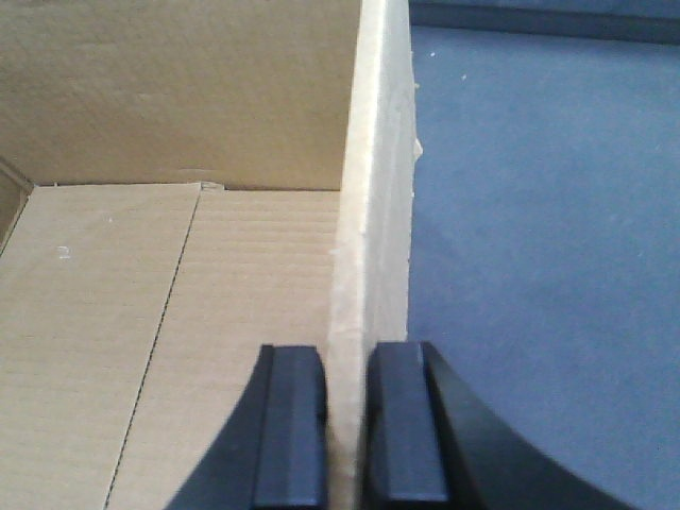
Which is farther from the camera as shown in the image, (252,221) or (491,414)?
(252,221)

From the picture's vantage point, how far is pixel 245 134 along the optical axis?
1.021 ft

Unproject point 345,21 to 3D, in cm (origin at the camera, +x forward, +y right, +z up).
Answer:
(23.3, 0.3, 9.5)

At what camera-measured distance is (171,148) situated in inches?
12.97

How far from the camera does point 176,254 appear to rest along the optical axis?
0.371 m

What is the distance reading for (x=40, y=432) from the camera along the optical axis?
0.293 metres

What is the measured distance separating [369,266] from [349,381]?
0.027 meters

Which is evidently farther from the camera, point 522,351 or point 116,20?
point 522,351

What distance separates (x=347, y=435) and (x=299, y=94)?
0.697 ft

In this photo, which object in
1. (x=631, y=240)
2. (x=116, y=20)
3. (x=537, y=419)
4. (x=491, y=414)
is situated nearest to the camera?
(x=491, y=414)

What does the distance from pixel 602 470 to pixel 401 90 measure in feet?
1.357

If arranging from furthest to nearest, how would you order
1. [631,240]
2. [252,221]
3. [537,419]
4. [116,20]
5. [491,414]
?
1. [631,240]
2. [537,419]
3. [252,221]
4. [116,20]
5. [491,414]

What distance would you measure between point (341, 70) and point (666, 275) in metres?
0.480

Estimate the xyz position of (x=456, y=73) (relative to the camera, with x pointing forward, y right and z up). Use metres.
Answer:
(0.807, 0.179, 0.249)

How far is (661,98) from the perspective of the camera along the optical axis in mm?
745

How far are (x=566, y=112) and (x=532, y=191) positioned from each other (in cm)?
16.1

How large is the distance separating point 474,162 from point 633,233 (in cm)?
20.4

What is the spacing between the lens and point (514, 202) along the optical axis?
25.19 inches

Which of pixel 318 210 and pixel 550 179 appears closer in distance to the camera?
pixel 318 210

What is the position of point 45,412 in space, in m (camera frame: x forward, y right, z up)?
(0.298, -0.165, -0.099)

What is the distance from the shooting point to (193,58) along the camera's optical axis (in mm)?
260

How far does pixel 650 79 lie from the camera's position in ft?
2.522

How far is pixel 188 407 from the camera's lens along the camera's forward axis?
29.1 cm
